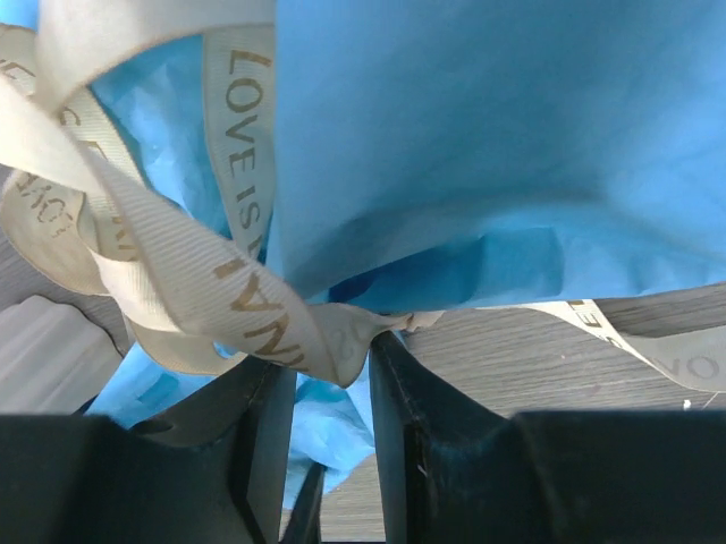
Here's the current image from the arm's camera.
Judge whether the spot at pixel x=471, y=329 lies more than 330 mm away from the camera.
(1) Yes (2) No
2
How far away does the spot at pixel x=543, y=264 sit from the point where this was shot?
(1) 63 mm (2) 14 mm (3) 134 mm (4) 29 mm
3
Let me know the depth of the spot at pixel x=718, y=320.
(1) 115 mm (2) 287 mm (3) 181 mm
3
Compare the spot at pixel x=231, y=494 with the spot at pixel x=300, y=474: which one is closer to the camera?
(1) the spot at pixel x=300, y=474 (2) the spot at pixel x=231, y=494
2
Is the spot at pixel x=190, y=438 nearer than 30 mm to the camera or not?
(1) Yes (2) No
2
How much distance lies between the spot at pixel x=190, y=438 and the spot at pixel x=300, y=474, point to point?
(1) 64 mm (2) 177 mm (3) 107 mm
2
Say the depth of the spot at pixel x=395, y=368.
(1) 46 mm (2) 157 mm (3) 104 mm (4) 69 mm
3
